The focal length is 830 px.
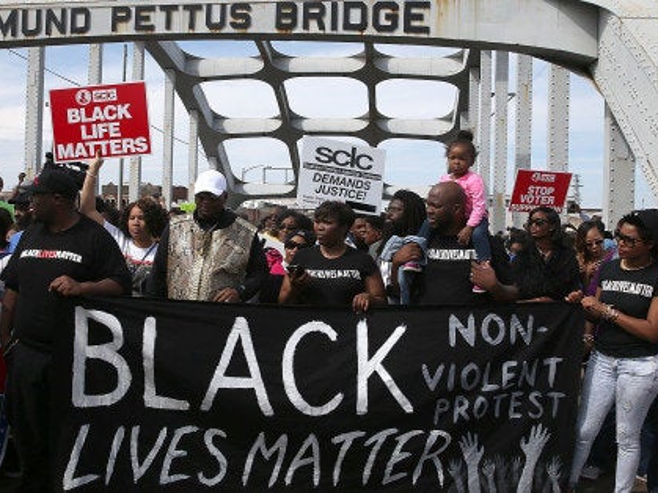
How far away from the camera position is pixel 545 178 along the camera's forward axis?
1458cm

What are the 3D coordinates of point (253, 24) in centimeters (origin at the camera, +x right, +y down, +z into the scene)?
(-89, -262, 970)

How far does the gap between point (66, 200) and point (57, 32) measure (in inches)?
241

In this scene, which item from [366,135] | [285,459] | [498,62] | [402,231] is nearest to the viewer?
[285,459]

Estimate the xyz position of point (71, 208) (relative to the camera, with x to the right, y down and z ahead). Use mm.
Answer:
(-1469, -220, 4640)

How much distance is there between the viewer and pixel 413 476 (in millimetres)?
4562

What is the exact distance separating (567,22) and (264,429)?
22.6 ft

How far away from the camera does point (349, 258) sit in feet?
16.7

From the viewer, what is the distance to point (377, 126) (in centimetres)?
4696

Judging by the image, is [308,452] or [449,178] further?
[449,178]

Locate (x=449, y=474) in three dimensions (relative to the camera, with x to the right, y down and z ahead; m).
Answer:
(0.67, 1.27, 4.63)

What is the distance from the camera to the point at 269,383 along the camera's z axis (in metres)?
4.47

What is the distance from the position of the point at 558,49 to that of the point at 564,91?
21.7 ft

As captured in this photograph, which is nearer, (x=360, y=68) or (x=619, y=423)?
(x=619, y=423)

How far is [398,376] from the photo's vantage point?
461 cm

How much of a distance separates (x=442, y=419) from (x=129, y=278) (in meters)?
1.94

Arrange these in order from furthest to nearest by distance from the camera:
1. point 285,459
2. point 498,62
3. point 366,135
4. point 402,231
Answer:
point 366,135 > point 498,62 > point 402,231 > point 285,459

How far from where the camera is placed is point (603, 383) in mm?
4891

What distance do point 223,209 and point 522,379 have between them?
207 cm

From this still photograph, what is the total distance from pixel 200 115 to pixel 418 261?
1432 inches

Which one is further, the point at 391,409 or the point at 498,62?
the point at 498,62

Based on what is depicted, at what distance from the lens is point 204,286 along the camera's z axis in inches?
197

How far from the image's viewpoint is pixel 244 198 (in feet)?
166
